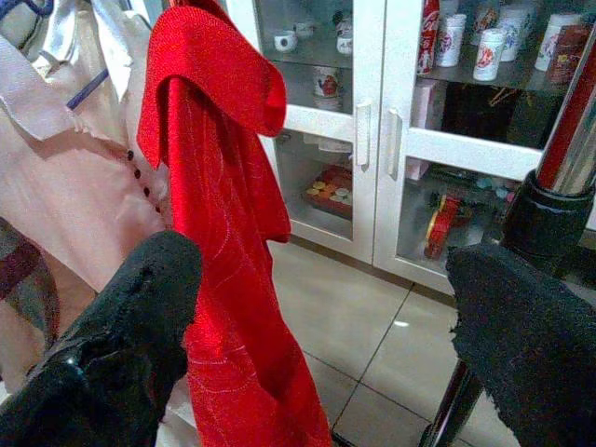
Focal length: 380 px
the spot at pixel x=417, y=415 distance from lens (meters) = 0.815
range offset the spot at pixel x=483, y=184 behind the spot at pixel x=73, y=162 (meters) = 0.494
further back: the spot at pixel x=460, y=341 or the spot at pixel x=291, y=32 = spot at pixel x=291, y=32
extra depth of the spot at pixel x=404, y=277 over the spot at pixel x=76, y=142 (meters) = 0.773
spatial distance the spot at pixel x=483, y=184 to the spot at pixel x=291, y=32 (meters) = 0.559
